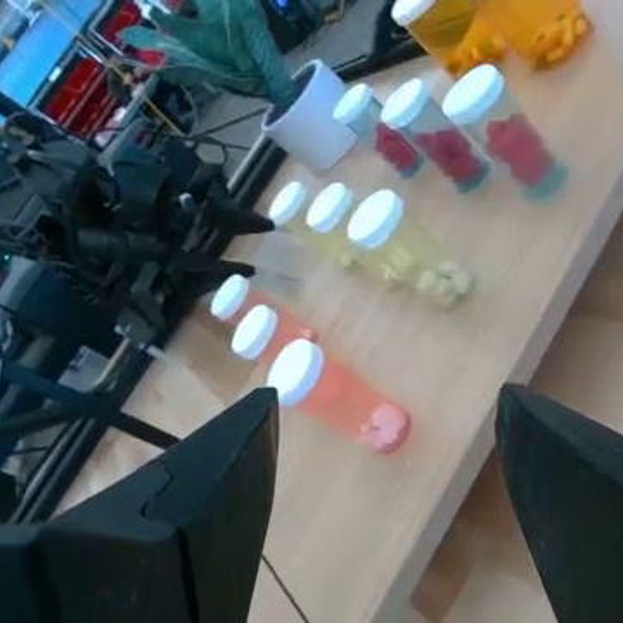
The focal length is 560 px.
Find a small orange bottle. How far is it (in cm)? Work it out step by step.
Pixel: (317, 383)
Edge pixels: (324, 422), (357, 375)
Span in pixels = sqrt((357 - 324)^2 + (422 - 375)^2) = 57 px
Physical span: about 2.4 cm
Depth = focal length * physical span / span in pixels = 560 * 2.4 / 57 = 23.6 cm
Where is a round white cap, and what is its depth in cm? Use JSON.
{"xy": [475, 94], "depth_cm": 23.4}
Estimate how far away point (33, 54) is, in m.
4.027
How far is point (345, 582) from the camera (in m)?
0.233
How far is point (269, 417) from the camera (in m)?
0.095
